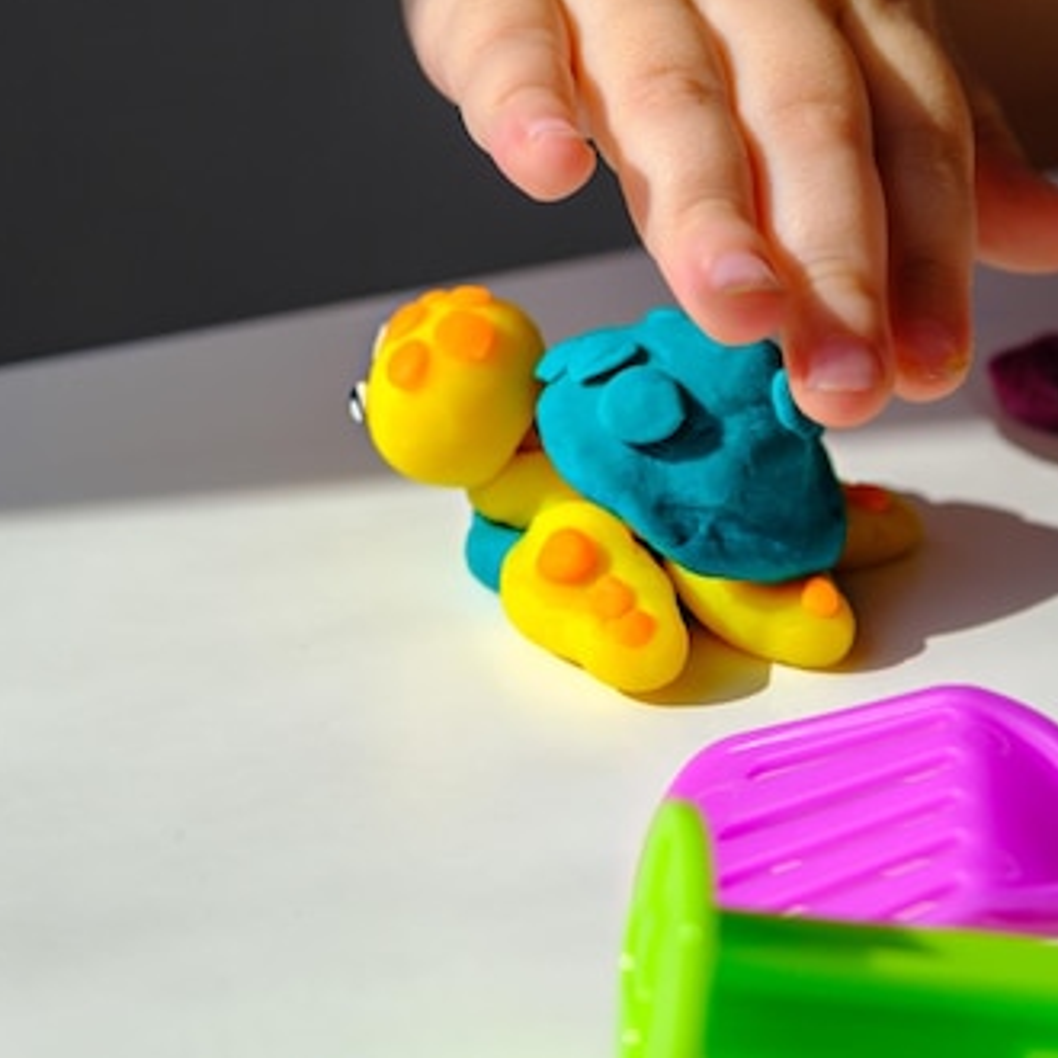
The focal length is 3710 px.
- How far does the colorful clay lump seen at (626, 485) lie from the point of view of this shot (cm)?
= 42.0
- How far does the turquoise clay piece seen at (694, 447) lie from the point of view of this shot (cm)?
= 42.0
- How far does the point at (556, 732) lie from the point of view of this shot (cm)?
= 41.8
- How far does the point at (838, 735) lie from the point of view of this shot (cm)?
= 40.0
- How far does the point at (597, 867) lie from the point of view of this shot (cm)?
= 39.6
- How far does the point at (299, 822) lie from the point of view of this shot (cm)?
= 40.4
